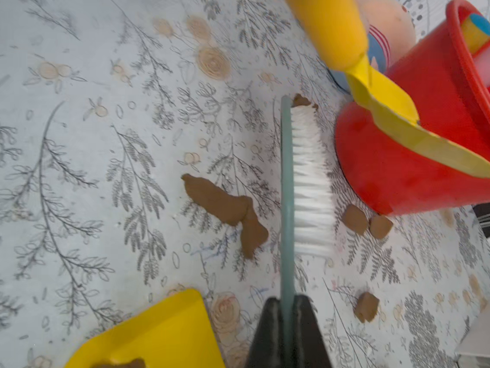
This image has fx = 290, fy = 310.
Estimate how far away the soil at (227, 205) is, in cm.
24.8
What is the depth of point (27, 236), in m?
0.174
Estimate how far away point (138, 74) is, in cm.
25.3
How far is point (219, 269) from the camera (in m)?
0.234
